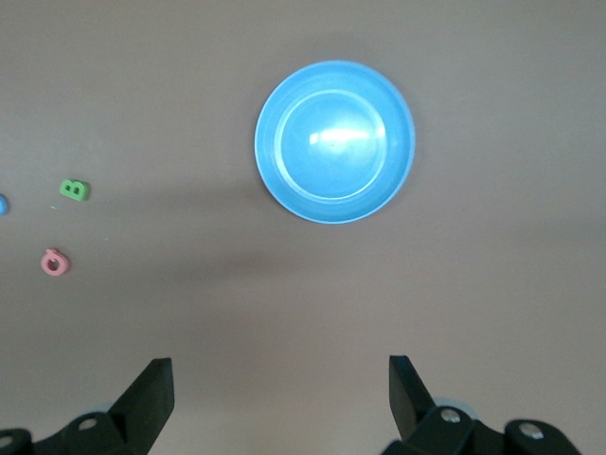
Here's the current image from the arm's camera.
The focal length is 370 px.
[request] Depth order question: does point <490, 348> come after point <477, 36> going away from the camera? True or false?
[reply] true
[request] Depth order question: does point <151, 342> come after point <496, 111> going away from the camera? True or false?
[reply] true
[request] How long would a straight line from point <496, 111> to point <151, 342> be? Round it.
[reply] 58 centimetres
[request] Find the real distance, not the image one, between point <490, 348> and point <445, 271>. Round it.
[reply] 14 centimetres
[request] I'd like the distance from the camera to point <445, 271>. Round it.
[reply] 51 centimetres
